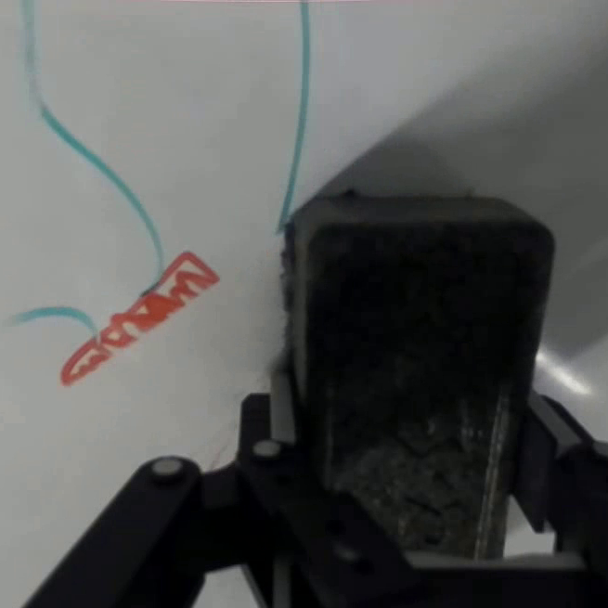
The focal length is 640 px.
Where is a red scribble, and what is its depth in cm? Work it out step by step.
Position in the image: (141, 316)
Edge pixels: (62, 368), (205, 264)
Size in the image = sqrt((205 - 62)^2 + (368 - 264)^2) = 177 px
True size ≈ 4.3 cm
Distance from the camera = focal length * true size / size in the image = 640 * 4.3 / 177 = 15.5 cm
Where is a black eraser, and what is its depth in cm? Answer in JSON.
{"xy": [423, 334], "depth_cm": 12.8}
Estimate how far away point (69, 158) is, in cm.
13.3
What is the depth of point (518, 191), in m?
0.149
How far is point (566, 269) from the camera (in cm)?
15.8
